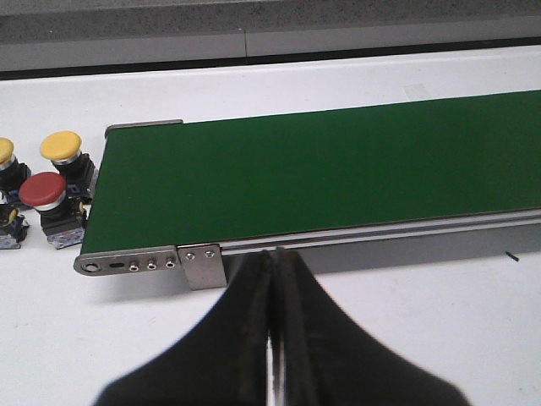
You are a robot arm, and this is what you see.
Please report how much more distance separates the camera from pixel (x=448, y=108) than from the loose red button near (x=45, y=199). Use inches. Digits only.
2.9
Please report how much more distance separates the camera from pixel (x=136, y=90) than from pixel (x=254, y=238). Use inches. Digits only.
9.6
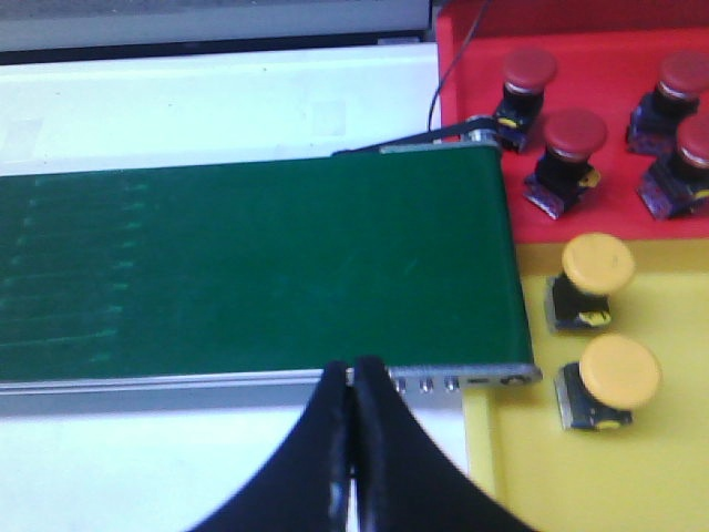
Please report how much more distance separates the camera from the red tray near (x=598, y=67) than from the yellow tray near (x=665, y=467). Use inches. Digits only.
6.2
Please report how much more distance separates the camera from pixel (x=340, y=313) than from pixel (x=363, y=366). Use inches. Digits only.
7.8
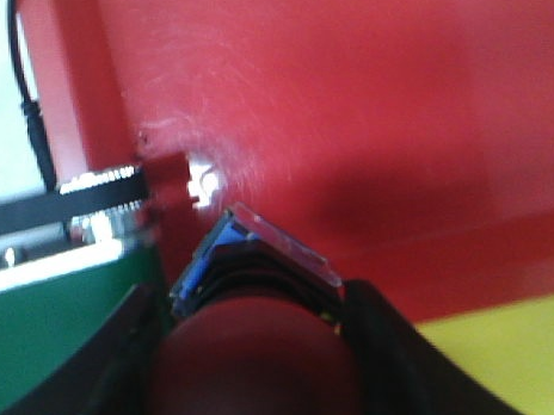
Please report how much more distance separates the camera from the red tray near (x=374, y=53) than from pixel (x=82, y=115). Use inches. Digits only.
1.3
